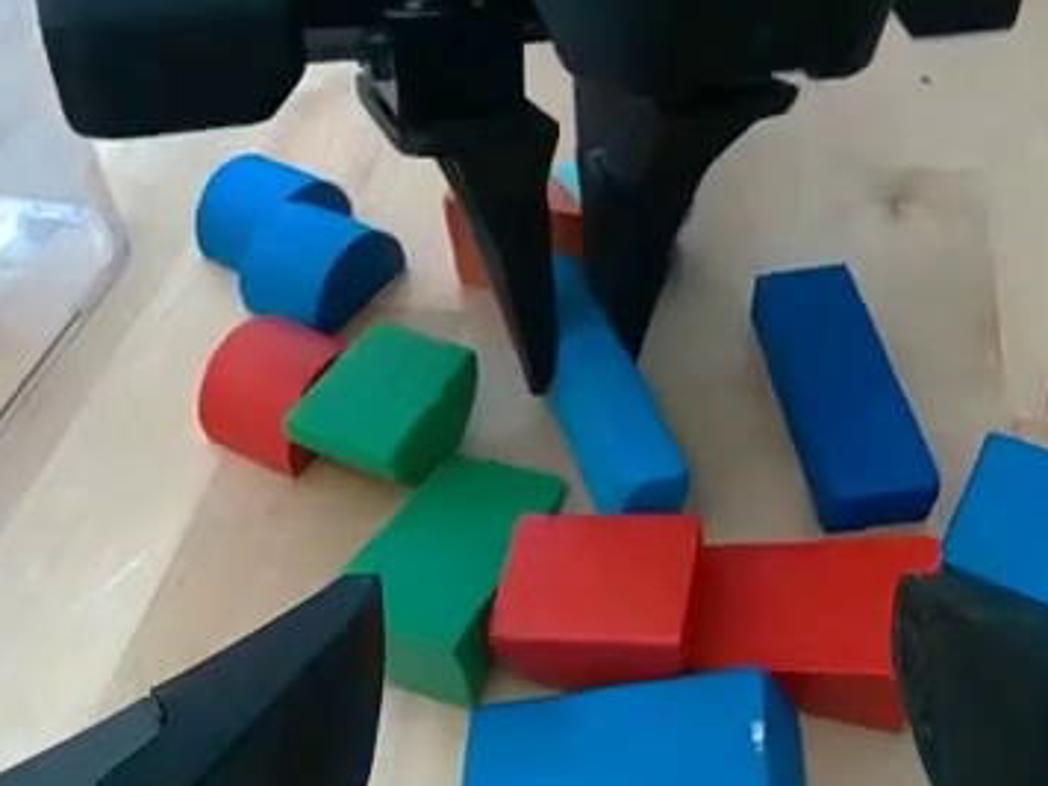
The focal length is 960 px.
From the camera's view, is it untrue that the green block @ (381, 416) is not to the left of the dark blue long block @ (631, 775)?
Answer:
Yes
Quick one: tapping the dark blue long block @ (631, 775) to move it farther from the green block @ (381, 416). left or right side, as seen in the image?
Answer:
Left
